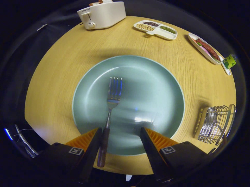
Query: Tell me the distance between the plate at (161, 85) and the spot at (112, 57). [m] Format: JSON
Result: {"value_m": 0.111}
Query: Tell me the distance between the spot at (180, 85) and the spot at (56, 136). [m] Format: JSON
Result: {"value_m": 0.346}
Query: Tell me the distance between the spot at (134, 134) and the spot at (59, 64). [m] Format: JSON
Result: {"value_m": 0.297}
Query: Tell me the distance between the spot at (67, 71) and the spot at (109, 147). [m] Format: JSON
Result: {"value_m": 0.226}
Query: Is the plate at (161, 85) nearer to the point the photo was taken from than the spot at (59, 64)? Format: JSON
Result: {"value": true}
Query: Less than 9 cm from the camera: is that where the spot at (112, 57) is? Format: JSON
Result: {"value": false}
